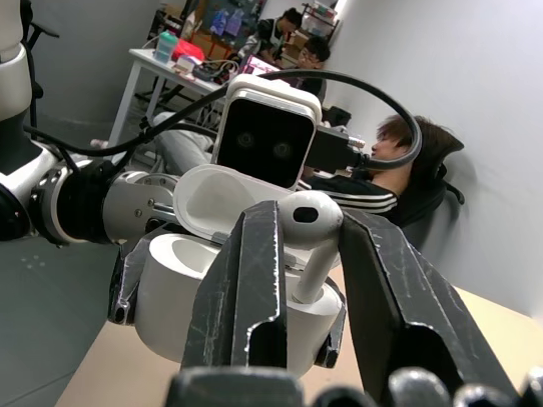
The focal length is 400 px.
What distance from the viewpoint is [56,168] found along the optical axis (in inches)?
11.97

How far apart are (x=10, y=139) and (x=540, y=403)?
0.329 meters

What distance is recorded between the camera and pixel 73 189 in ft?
0.937

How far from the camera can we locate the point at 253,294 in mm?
62

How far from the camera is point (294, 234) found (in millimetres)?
98

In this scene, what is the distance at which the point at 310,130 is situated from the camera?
0.580 feet

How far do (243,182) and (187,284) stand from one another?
69 millimetres

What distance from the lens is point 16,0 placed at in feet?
0.798

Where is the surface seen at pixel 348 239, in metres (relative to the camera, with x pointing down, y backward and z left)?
(0.008, -0.092, -0.018)

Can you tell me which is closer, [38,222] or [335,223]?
[335,223]

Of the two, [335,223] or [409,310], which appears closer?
[409,310]

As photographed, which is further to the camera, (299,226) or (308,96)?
(308,96)

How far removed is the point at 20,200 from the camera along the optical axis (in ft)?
0.934

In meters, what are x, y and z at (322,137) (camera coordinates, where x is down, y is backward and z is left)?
(-0.032, -0.191, -0.025)

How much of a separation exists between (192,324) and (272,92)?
0.434ft

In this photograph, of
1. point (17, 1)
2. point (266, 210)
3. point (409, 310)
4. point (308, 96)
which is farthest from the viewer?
point (17, 1)

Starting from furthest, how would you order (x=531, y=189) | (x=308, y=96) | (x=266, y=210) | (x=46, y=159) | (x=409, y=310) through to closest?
(x=531, y=189)
(x=46, y=159)
(x=308, y=96)
(x=266, y=210)
(x=409, y=310)

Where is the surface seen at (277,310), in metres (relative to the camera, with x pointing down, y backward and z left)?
(0.016, -0.060, -0.001)

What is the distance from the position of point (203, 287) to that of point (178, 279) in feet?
0.160

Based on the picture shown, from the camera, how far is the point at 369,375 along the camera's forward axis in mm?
71

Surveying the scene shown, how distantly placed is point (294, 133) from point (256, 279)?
12.1 centimetres

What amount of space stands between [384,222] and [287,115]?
9.9 cm

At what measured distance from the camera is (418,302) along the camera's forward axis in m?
0.062
